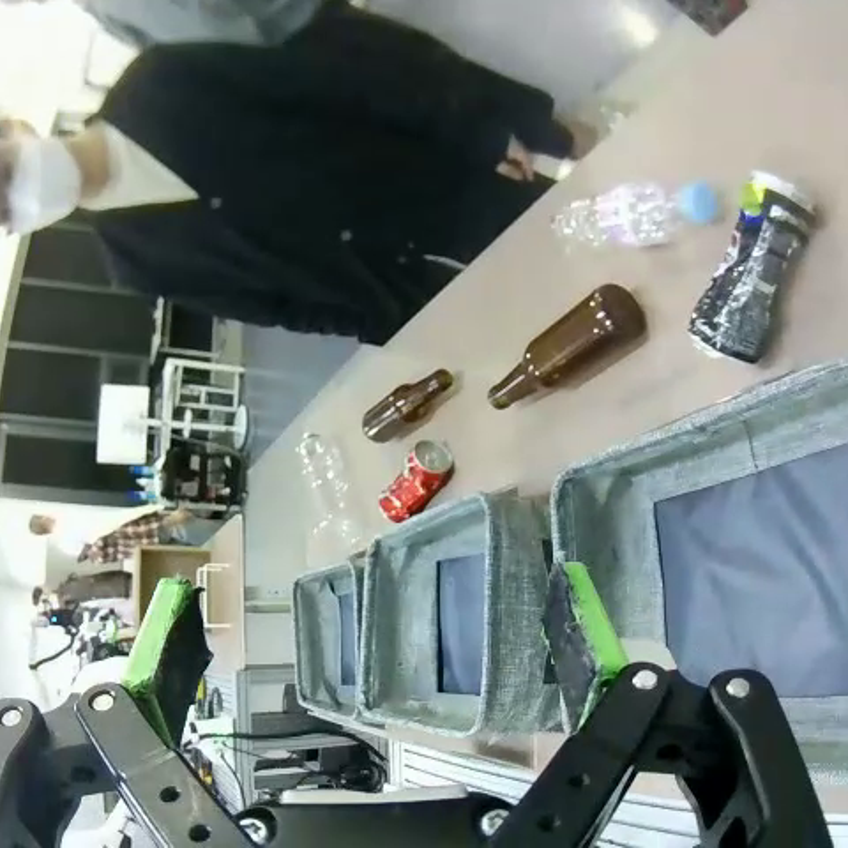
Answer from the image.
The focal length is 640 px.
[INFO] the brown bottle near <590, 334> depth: 51 cm
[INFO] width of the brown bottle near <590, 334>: 5 cm
